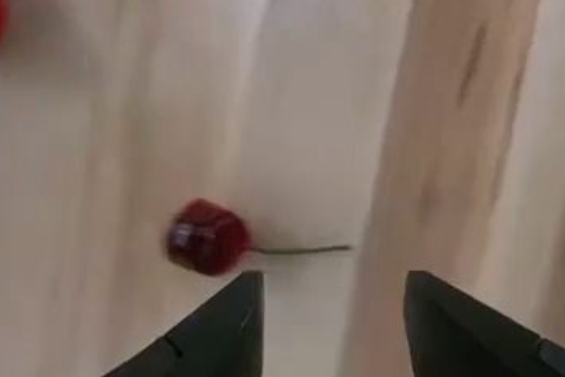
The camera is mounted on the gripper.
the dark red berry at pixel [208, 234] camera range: 13.4 cm
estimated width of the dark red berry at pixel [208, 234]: 2.0 cm
